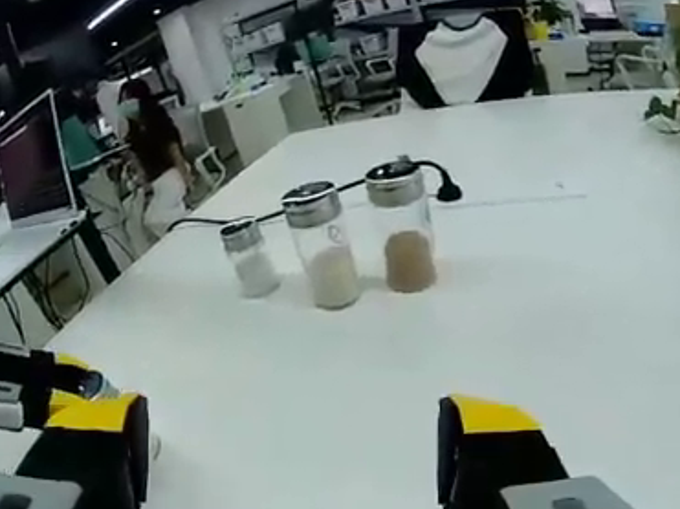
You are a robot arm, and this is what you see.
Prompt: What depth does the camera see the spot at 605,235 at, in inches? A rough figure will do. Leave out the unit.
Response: 14

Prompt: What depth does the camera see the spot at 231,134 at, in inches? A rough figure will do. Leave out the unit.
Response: 134

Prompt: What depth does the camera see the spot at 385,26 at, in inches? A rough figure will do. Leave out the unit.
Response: 170

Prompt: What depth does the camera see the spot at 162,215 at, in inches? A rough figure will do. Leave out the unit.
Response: 76

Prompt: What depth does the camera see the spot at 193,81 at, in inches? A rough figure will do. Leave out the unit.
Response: 206

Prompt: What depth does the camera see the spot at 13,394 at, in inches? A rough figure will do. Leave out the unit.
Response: 7

